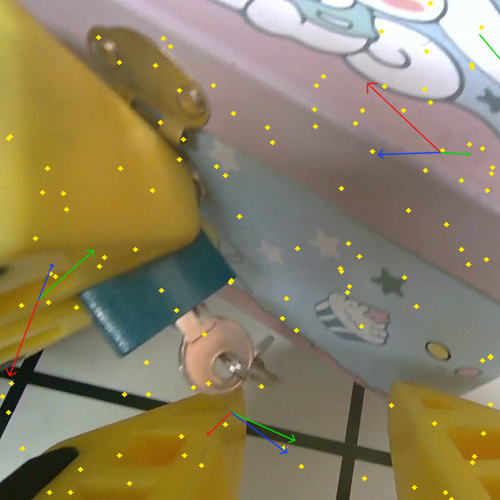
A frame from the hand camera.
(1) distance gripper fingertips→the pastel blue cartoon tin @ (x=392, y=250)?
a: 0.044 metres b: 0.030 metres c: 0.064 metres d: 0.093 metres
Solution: a
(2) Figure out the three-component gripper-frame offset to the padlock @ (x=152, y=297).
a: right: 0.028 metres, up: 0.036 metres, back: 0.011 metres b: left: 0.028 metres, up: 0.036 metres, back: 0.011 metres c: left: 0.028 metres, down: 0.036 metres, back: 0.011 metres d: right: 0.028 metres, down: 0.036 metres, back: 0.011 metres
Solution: b
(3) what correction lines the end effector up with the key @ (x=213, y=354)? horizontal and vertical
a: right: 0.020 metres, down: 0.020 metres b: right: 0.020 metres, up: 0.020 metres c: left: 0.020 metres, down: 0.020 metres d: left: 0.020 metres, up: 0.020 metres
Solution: d
